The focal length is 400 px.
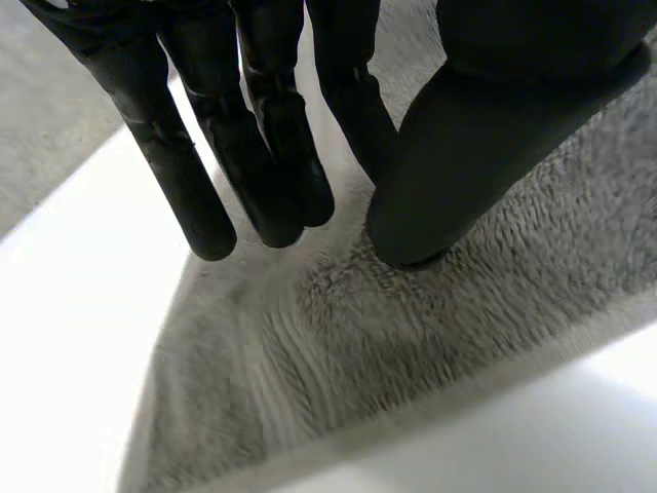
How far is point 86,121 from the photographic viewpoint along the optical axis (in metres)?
0.53

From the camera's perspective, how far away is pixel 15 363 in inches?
13.03

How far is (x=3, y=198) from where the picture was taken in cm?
49.4

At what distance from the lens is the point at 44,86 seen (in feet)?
1.61

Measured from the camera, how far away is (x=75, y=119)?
51.9 centimetres

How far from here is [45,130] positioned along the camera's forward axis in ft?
1.65

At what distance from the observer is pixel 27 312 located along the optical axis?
0.37 m

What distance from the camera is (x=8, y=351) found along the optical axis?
0.34 metres

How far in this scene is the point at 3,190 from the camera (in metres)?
0.49
